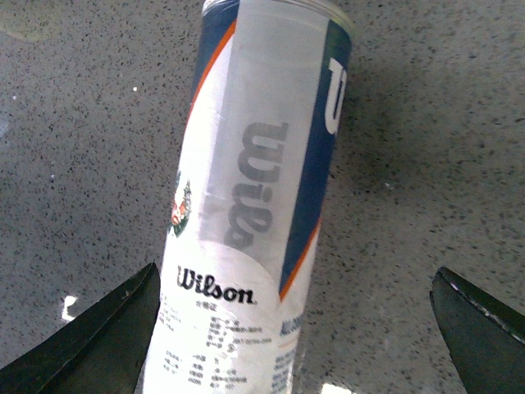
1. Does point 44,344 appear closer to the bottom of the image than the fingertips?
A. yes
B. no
A
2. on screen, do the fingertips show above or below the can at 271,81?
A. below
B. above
A
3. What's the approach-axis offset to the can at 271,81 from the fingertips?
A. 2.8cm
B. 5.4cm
B
